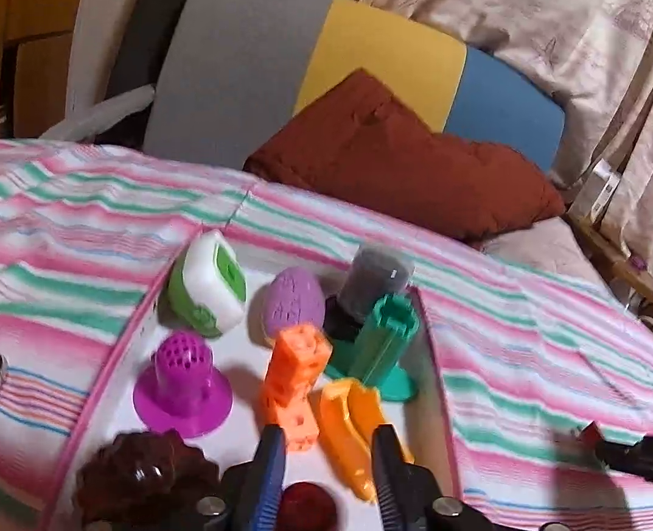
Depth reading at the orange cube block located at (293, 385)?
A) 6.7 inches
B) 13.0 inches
A) 6.7 inches
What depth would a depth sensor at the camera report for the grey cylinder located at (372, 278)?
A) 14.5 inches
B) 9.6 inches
B) 9.6 inches
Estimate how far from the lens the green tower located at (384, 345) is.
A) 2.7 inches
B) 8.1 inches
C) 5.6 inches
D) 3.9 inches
B) 8.1 inches
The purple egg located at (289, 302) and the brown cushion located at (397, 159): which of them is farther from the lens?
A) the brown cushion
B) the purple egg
A) the brown cushion
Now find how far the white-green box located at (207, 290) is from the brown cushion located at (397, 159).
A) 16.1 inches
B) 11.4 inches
A) 16.1 inches
